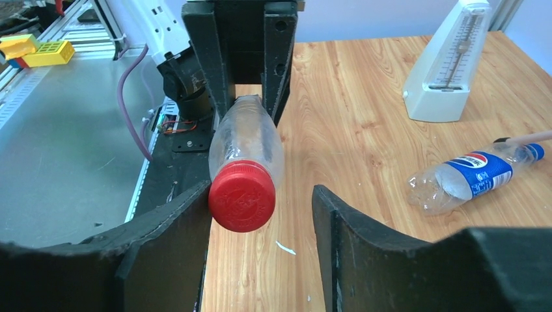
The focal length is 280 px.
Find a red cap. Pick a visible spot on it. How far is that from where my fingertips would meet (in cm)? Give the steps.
Where the fingertips would meet: pixel (261, 188), depth ≈ 14.9 cm
Red cap: pixel (242, 193), depth ≈ 12.5 cm
Forward = object depth - fingertip depth = 12.5 - 14.9 = -2.4 cm
Right of the fingertips ≈ -0.8 cm
Down from the fingertips ≈ -0.1 cm
Distance = √(forward² + right² + down²) = √((-2.4)² + (-0.8)² + (-0.1)²) = 2.5 cm
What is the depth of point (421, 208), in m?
0.421
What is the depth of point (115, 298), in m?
0.063
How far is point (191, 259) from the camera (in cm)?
11.2
